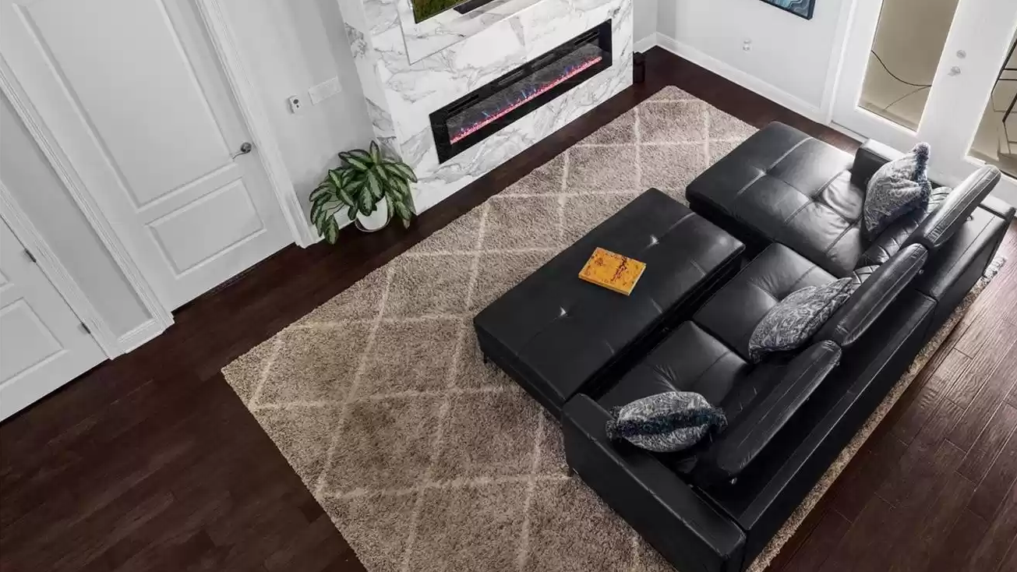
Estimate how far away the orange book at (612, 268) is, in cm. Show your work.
Opposite edges: (586, 261), (639, 280)
True span ≈ 30.8 cm
Span in the image = sqrt((639 - 586)^2 + (280 - 261)^2) = 56 px
Focal length ≈ 790 px
Depth = focal length * true span / span in the image = 790 * 30.8 / 56 = 434.5 cm
